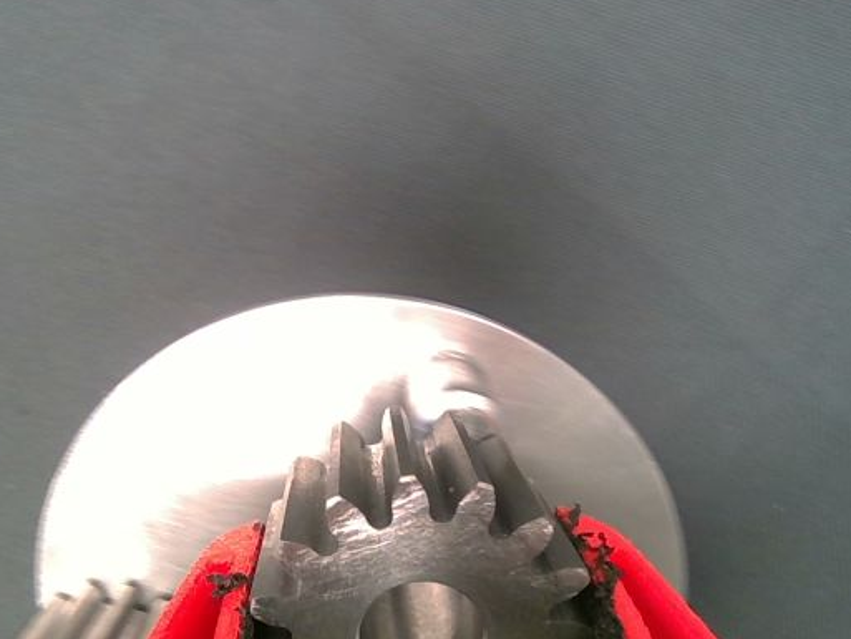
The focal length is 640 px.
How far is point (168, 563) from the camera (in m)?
0.131
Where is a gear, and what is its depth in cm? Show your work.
Pixel: (420, 575)
Edges: (254, 589), (581, 589)
Size in pixels = 581 - 254 = 327 px
Actual size ~ 3.9 cm
Distance = focal length * actual size / size in pixels = 640 * 3.9 / 327 = 7.6 cm
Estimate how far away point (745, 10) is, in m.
0.112
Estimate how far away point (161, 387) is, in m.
0.124
